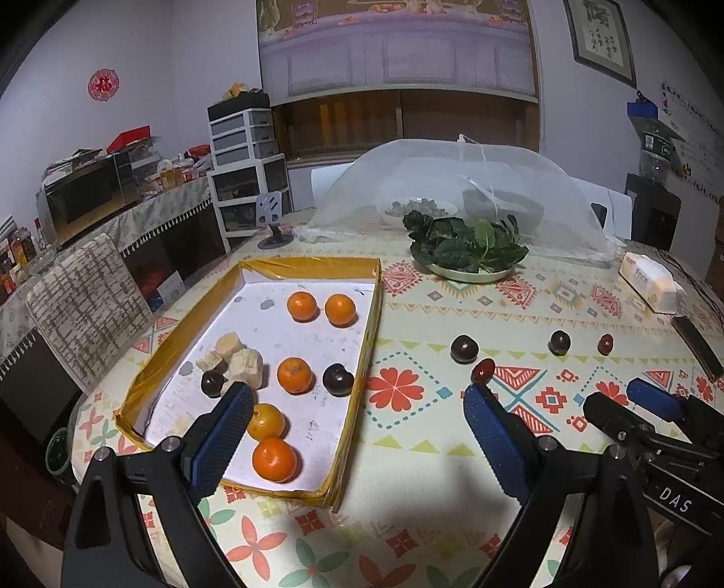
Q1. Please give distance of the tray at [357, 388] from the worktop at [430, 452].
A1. Roughly 8.1 centimeters.

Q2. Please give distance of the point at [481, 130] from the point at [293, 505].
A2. Roughly 171.5 centimeters.

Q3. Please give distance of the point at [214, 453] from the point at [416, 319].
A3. Roughly 29.5 centimeters.

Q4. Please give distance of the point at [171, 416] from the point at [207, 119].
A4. Roughly 199.0 centimeters.

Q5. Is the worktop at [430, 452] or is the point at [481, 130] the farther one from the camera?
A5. The point at [481, 130] is deeper.

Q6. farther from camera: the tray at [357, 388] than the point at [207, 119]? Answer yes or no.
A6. no

